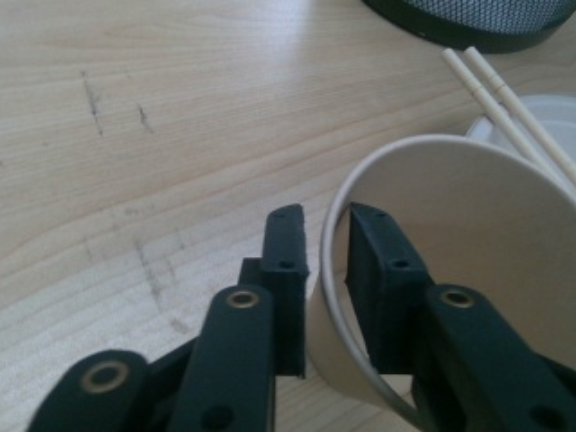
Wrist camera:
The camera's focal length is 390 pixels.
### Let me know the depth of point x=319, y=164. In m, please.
0.204 metres, roughly.

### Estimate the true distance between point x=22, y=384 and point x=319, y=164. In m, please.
They're about 0.156 metres apart.

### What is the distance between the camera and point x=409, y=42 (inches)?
I'd estimate 10.4 inches.

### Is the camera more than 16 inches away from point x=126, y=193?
nope

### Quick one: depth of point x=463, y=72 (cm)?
Depth: 18.1 centimetres.

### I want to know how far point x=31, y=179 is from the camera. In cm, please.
Depth: 17.2 centimetres.

